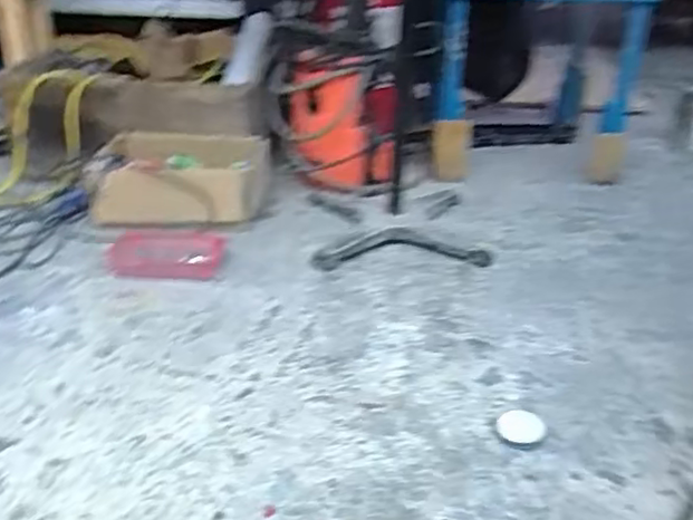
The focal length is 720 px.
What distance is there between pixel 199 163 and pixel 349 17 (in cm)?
53.0

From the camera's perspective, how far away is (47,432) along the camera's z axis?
3.591ft

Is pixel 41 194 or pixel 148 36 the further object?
pixel 148 36

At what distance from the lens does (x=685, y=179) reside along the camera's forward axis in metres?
1.942

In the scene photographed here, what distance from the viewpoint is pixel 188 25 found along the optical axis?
7.525 feet

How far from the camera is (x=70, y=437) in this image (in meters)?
1.083

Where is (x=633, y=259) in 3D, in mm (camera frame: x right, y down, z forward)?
(641, -1, 1589)

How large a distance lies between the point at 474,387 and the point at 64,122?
1.241 m

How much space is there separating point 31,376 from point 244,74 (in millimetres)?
1157

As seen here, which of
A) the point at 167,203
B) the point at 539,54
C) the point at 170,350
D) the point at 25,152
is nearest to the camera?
the point at 170,350

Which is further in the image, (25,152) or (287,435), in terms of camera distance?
(25,152)

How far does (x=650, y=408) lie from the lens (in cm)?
115.3

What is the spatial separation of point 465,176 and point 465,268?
46.5 centimetres

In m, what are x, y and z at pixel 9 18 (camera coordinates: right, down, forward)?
(-0.849, -0.609, 1.843)

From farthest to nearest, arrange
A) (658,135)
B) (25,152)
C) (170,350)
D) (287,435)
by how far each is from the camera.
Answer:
1. (658,135)
2. (25,152)
3. (170,350)
4. (287,435)

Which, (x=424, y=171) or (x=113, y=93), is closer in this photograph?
(x=113, y=93)

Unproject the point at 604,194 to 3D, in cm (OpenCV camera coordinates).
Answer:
(67.8, -17.2, 187.2)

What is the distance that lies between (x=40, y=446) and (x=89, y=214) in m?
0.681

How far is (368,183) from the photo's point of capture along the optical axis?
1.950 m

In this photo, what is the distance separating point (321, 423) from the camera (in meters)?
1.120

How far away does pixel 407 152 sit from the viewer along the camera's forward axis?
205.9 centimetres

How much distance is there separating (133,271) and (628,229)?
1.141 m

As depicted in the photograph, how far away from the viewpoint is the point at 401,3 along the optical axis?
1.864 meters
